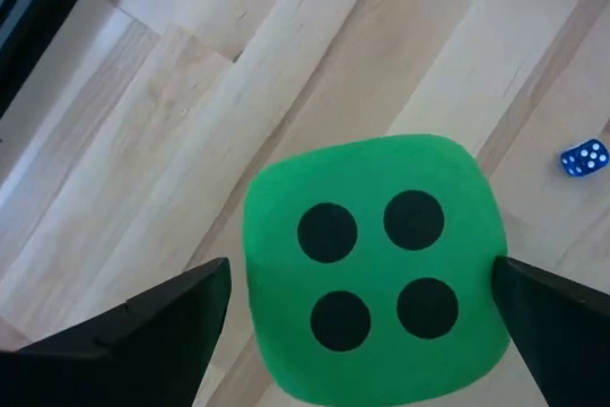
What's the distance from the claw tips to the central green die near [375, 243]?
12 mm.
